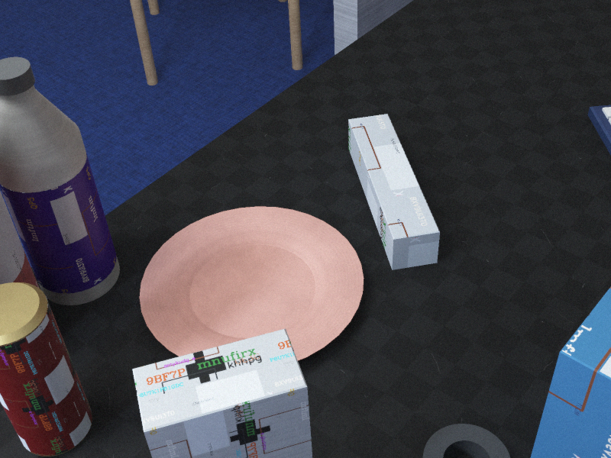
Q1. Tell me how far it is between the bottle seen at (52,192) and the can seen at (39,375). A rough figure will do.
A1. 15 cm

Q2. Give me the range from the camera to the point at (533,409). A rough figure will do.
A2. 59 cm

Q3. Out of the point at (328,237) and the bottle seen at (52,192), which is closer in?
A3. The bottle seen at (52,192)

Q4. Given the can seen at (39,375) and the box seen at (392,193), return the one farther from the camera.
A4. The box

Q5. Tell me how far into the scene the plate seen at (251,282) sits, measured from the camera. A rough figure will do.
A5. 69 cm

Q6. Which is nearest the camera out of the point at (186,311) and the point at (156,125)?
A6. The point at (186,311)

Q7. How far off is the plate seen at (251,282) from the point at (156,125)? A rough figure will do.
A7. 133 cm

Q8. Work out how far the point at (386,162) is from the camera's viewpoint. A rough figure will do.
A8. 74 cm

